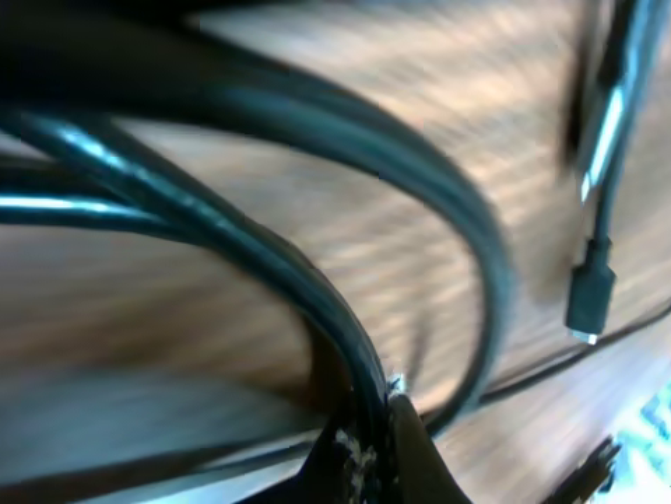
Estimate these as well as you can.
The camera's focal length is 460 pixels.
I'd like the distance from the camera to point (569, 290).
5 in
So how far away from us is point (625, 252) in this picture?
6 in
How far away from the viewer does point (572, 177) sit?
4 in
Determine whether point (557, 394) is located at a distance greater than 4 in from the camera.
yes
